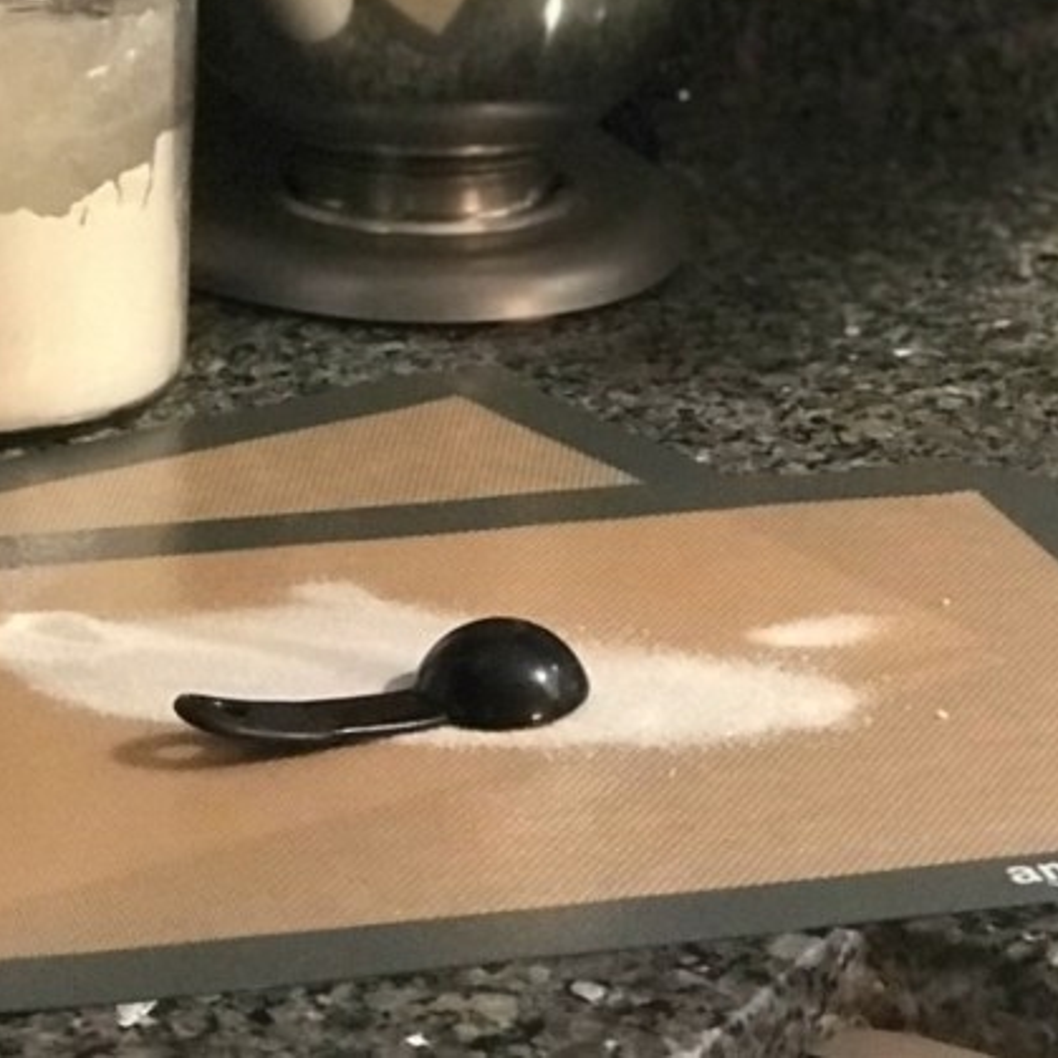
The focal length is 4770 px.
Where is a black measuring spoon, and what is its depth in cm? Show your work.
Position in the image: (435, 690)
Opposite edges: (188, 723), (579, 665)
Size in the image = √((579 − 188)² + (723 − 665)²) = 395 px
Physical size ≈ 10.3 cm
Distance from the camera = focal length × physical size / size in the image = 4770 × 10.3 / 395 = 124.4 cm
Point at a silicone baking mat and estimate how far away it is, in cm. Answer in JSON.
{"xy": [579, 834], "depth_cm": 119.3}
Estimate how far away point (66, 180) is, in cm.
142.0
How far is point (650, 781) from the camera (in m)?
1.22
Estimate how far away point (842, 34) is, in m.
1.77
